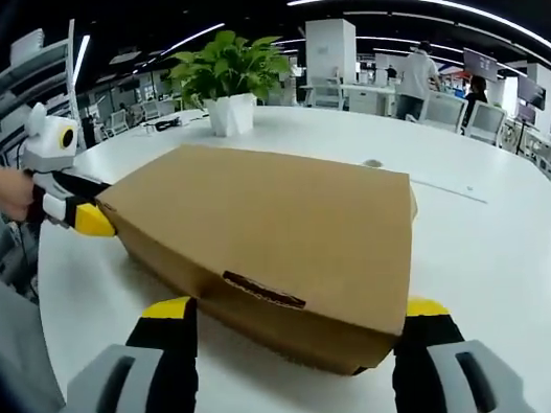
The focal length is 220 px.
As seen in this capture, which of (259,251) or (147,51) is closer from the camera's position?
(259,251)

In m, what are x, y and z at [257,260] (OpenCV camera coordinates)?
(-0.009, 0.026, 0.102)

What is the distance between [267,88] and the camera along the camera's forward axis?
0.60 m

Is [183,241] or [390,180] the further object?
[390,180]

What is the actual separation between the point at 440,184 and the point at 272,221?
0.37 m

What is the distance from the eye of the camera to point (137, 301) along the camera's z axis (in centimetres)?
18.8

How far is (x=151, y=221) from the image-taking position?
140mm

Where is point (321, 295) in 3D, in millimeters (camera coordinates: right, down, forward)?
(18, 35, 81)

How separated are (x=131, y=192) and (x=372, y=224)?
8.23 inches

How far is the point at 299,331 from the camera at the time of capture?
0.09 meters

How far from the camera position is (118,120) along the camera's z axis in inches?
147.28

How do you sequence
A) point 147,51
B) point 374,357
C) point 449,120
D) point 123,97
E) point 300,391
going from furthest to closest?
point 123,97 > point 147,51 > point 449,120 > point 300,391 > point 374,357

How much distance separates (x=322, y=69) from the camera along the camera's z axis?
15.037ft

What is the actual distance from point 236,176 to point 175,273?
91 mm

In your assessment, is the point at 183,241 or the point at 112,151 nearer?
the point at 183,241

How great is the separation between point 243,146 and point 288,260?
50.1 cm

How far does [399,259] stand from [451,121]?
2.19m

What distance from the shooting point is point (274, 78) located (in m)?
0.61

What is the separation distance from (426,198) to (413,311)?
28.4 cm

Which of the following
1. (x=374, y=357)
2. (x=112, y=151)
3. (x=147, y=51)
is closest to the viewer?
(x=374, y=357)

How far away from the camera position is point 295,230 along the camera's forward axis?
11.7cm

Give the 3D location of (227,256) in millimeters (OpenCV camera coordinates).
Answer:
(-24, 25, 105)

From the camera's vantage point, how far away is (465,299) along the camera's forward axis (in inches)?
5.64
